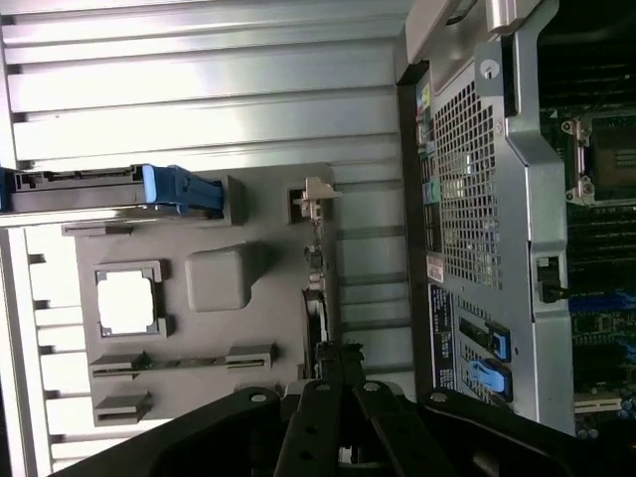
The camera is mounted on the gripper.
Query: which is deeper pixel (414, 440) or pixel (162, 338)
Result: Probably pixel (162, 338).
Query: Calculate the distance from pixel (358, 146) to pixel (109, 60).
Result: Around 22.1 cm, point to point.
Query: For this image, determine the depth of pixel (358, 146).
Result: The camera is 32.8 cm from pixel (358, 146).
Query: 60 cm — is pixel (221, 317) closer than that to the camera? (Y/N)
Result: Y
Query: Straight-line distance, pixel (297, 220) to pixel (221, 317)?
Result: roughly 10.8 cm
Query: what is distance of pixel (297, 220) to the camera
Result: Depth: 30.0 cm.
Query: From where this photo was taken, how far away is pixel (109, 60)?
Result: 32.5 cm.
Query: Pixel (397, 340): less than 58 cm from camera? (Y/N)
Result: Y
